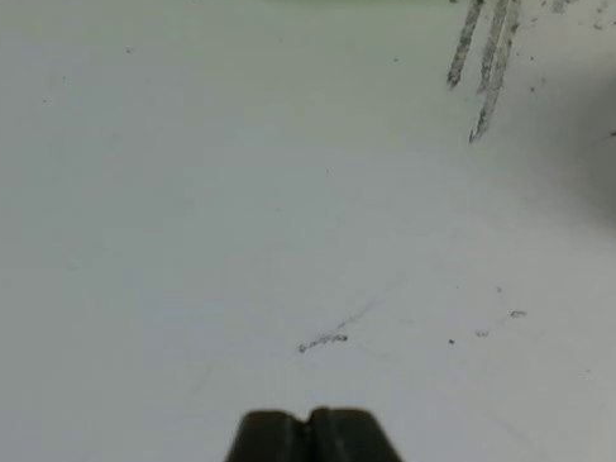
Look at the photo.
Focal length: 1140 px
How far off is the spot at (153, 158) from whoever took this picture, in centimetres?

Estimated at 40.3 cm.

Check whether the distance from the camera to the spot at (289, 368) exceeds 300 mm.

Yes.

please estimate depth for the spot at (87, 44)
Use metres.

It's roughly 0.419 m from the lens.

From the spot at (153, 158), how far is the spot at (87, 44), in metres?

About 0.053 m, straight-line.

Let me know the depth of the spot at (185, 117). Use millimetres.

I'd say 406 mm.

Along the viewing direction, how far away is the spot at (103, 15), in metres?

The spot at (103, 15) sits about 0.422 m away.

